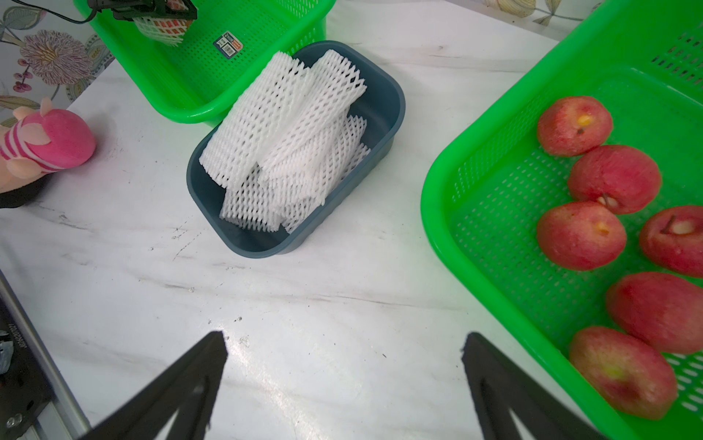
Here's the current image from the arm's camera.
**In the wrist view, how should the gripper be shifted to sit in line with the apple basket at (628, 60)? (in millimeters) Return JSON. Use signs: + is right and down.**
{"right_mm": 332, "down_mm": -106}

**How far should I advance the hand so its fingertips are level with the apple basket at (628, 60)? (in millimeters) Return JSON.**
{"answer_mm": 271}

